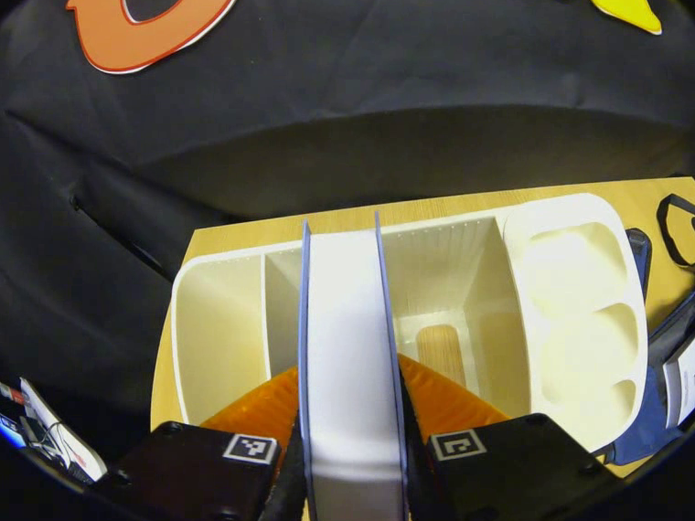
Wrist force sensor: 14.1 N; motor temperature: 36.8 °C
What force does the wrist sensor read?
14.1 N
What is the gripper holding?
A white, box-like object with bluish edges
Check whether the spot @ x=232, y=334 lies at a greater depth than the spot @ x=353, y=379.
yes
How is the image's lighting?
Bright, with dark corners
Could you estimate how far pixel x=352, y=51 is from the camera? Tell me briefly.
Estimated at 22.9 centimeters.
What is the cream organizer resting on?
The cream organizer is resting on a light wooden surface.
